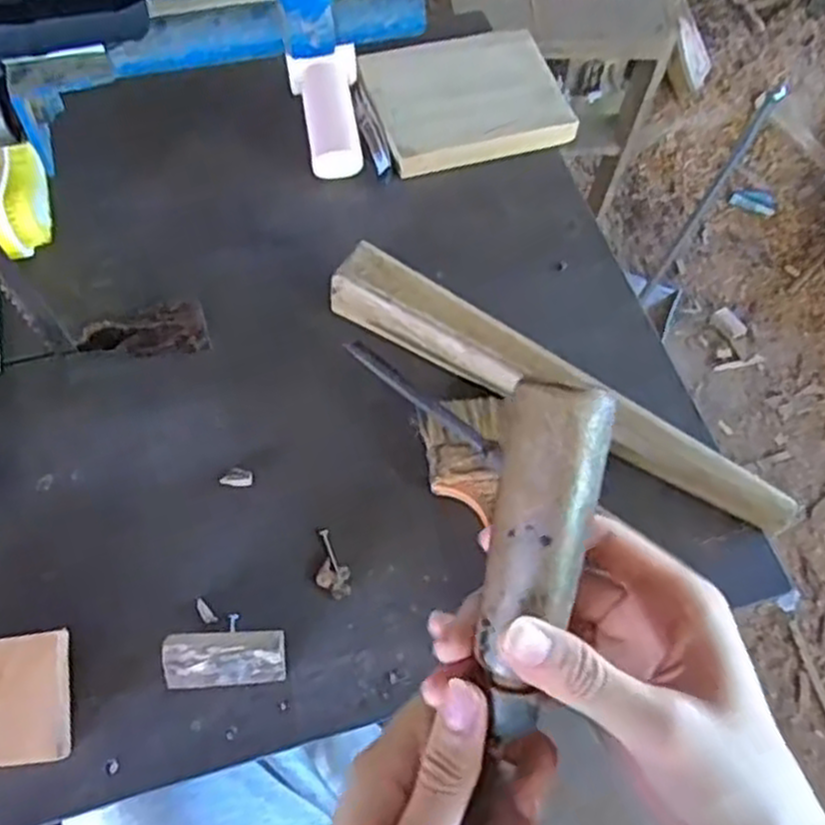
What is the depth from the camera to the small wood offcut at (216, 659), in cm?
46.2
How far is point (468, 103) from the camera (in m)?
0.71
